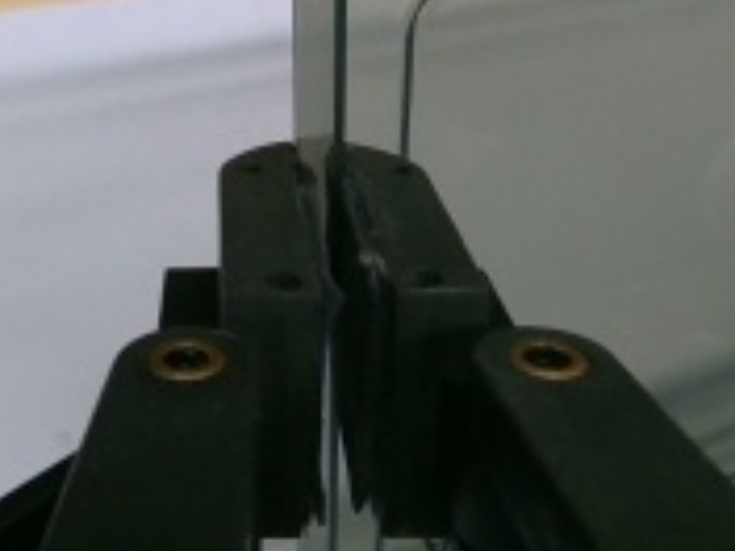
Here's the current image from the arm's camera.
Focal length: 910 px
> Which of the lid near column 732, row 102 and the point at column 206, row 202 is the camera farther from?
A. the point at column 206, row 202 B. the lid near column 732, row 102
A. the point at column 206, row 202
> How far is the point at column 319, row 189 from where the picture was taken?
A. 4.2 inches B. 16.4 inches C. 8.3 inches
A. 4.2 inches
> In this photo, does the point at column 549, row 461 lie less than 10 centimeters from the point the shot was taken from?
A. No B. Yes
B. Yes
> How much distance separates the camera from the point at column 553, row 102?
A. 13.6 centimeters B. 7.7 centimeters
A. 13.6 centimeters
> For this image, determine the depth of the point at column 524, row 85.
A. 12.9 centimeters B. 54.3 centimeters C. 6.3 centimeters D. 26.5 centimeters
A. 12.9 centimeters
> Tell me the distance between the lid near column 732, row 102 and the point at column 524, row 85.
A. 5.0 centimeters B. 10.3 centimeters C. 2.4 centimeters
A. 5.0 centimeters
